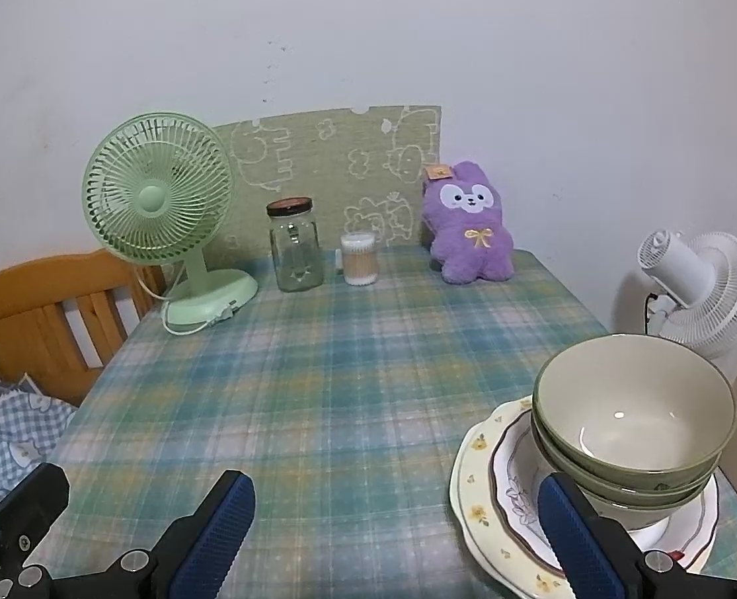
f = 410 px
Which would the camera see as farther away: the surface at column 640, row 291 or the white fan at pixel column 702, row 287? the surface at column 640, row 291
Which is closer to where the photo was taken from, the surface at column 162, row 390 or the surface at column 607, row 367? the surface at column 607, row 367
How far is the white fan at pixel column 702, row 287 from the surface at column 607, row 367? 593 mm
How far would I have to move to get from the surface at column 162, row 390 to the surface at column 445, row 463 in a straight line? 334 mm
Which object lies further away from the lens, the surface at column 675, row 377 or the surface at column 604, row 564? the surface at column 675, row 377
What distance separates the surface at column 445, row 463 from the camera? 314 mm
